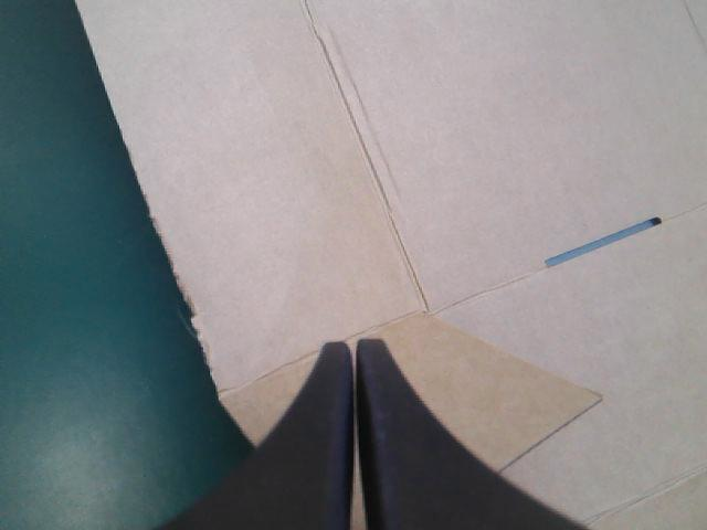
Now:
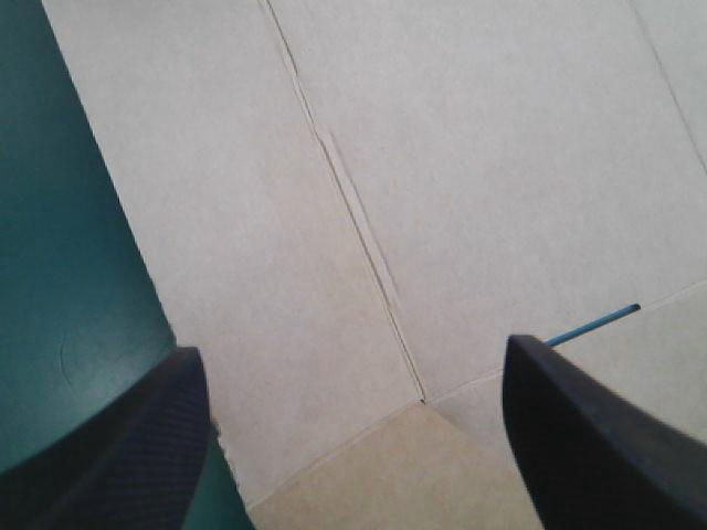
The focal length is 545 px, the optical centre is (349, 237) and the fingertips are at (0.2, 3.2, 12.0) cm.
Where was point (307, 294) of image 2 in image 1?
[299, 185]
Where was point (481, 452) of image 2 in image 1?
[491, 349]
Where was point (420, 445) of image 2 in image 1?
[422, 344]
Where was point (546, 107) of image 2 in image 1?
[558, 16]
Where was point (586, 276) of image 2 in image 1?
[602, 187]
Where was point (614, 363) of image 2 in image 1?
[638, 279]
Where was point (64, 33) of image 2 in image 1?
out of view
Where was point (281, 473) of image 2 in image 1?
[262, 363]
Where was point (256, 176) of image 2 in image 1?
[248, 60]
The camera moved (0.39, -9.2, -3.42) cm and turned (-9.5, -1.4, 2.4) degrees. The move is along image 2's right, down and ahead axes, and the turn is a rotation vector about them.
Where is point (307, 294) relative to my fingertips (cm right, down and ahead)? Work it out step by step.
Same point in image 1: (299, 185)
Lens distortion: small
With the camera's turn undone = (299, 185) rotated by (9.5, 1.4, -2.4) degrees = (307, 94)
Shift in y = 94 - 294 = -200 px
Pixels from centre = 94 - 237 = -143 px
Depth = (focal length * move down - pixels from centre * move ahead) / shift = (545 * (-9.2) - (-143) * (-3.42)) / (-200) = (-5014 - 489.06) / (-200) = -5503.06 / (-200) = 27.5 cm
Right of the camera = (x - centre x) * depth / focal length = (307 - 349) * 27.5 / 545 = -2.1 cm
Down from the camera = (y - centre y) * depth / focal length = (294 - 237) * 27.5 / 545 = 2.9 cm
From the fingertips = (right, down, depth) - fingertips = (-2.1, 2.9, 27.5) - (0.2, 3.2, 12.0) = (-2.3, -0.3, 15.5) cm
Between the fingers? no
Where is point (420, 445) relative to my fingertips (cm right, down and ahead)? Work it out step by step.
Same point in image 1: (422, 344)
Lens distortion: small
With the camera's turn undone = (422, 344) rotated by (9.5, 1.4, -2.4) degrees = (437, 249)
Shift in y = 249 - 445 = -196 px
Pixels from centre = 249 - 237 = 12 px
Depth = (focal length * move down - pixels from centre * move ahead) / shift = (545 * (-9.2) - 12 * (-3.42)) / (-196) = (-5014 - (-41.04)) / (-196) = -4972.96 / (-196) = 25.4 cm
Right of the camera = (x - centre x) * depth / focal length = (420 - 349) * 25.4 / 545 = 3.3 cm
Down from the camera = (y - centre y) * depth / focal length = (445 - 237) * 25.4 / 545 = 9.7 cm
From the fingertips = (right, down, depth) - fingertips = (3.3, 9.7, 25.4) - (0.2, 3.2, 12.0) = (3.1, 6.5, 13.4) cm
Between the fingers? no
